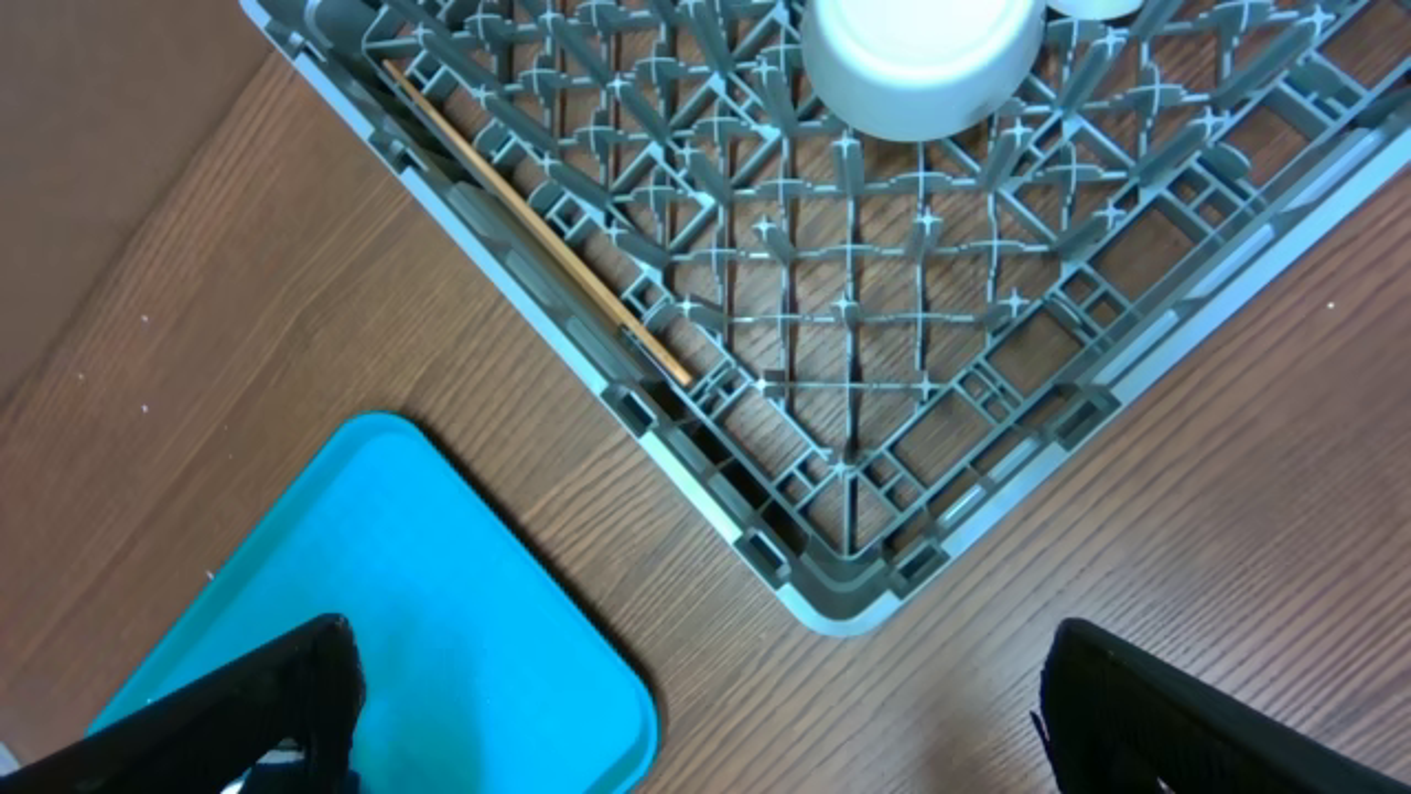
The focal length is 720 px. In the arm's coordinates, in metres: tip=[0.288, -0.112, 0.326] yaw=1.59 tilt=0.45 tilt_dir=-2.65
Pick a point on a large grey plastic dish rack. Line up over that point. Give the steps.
Large grey plastic dish rack: at (845, 517)
Going straight down, the gripper lands at: (825, 439)
Offset right in the picture ~ 0.012 m
Offset up in the picture ~ -0.042 m
Picture right, in the arm's axes = (cos(yaw), sin(yaw)) = (cos(1.59), sin(1.59)) = (-0.019, 1.000)
Picture up, in the arm's axes = (-sin(yaw), cos(yaw)) = (-1.000, -0.019)
Move = offset right * picture right + offset up * picture up = 0.012 * (-0.019, 1.000) + (-0.042) * (-1.000, -0.019) = (0.042, 0.013) m
New position = tip + move = (0.288, -0.112) + (0.042, 0.013) = (0.330, -0.099) m
Length of the move = sqrt(0.042**2 + 0.013**2) = 0.044 m
Lined up to begin with (within 0.02 m)? 0.044 >= 0.02, so no
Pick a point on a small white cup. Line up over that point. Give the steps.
Small white cup: at (913, 62)
Going straight down, the gripper lands at: (825, 439)
Offset right in the picture ~ 0.042 m
Offset up in the picture ~ 0.175 m
Picture right, in the arm's axes = (cos(yaw), sin(yaw)) = (cos(1.59), sin(1.59)) = (-0.019, 1.000)
Picture up, in the arm's axes = (-sin(yaw), cos(yaw)) = (-1.000, -0.019)
Move = offset right * picture right + offset up * picture up = 0.042 * (-0.019, 1.000) + 0.175 * (-1.000, -0.019) = (-0.176, 0.039) m
New position = tip + move = (0.288, -0.112) + (-0.176, 0.039) = (0.112, -0.073) m
Length of the move = sqrt((-0.176)**2 + 0.039**2) = 0.180 m
Lined up to begin with (within 0.02 m)? 0.180 >= 0.02, so no
